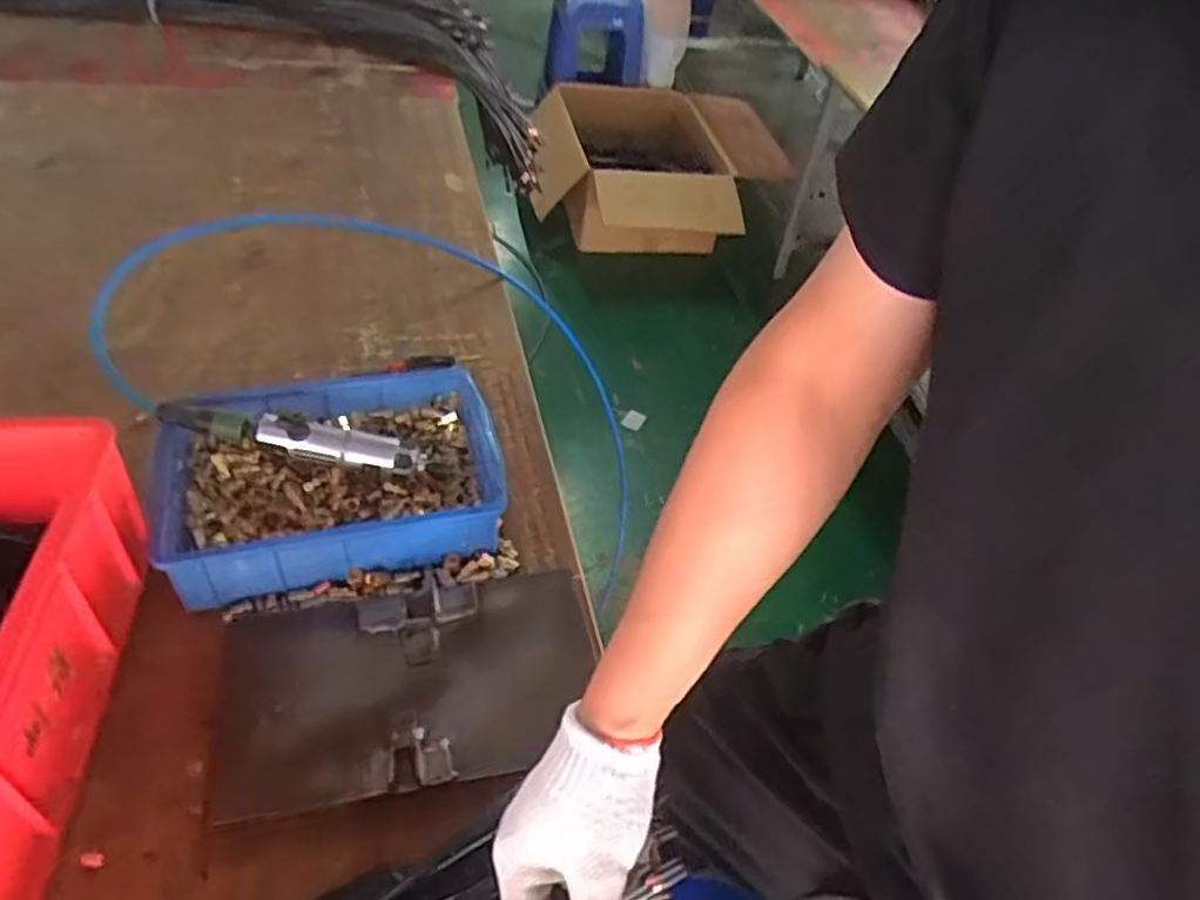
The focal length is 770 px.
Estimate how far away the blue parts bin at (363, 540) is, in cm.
72.4
